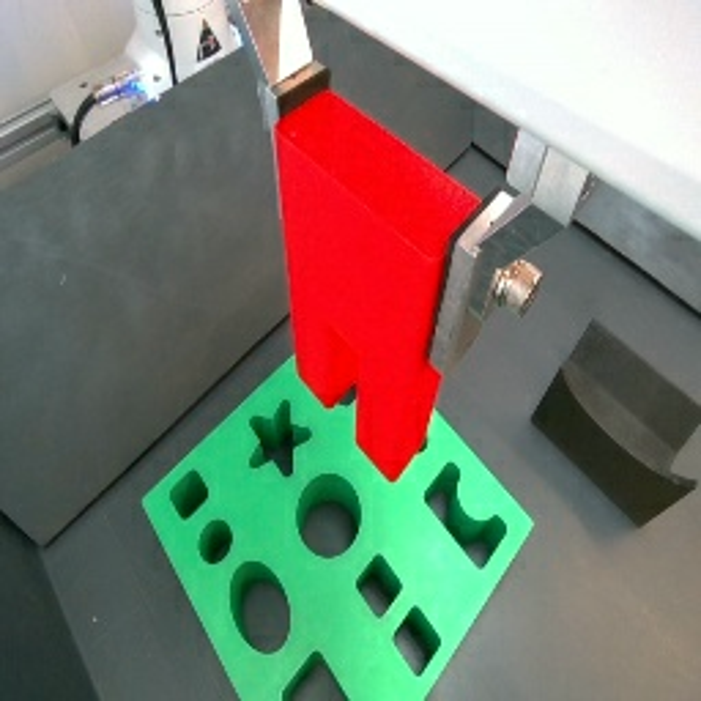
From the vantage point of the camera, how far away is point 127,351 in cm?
39.7

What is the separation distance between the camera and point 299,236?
15.6 cm

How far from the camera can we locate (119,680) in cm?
34.0

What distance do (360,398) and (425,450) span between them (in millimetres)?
211

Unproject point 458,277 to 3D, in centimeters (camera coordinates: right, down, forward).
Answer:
(3.1, -1.5, 11.4)

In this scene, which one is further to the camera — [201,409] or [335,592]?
[201,409]

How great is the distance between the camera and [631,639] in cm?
35.4

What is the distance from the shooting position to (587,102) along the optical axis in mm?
64

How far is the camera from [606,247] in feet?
1.80

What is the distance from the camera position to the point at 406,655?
347 mm

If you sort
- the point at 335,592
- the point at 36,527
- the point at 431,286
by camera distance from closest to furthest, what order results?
the point at 431,286 < the point at 335,592 < the point at 36,527

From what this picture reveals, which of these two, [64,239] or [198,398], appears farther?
[198,398]

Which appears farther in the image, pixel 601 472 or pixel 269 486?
pixel 601 472

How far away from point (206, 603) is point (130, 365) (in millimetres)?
183

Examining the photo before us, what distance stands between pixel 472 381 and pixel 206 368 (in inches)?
11.04

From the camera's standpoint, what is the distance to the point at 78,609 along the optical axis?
0.36 metres

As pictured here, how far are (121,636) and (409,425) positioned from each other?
32.1 cm

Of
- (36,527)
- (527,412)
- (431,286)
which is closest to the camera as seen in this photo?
(431,286)

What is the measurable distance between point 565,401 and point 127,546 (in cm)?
41.3

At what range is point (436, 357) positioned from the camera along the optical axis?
0.447 ft

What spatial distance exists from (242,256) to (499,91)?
16.05 inches

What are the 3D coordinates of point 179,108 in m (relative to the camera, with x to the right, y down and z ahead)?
(-0.150, -0.169, 0.391)

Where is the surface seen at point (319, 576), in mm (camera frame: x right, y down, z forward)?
(-18, 128, 327)
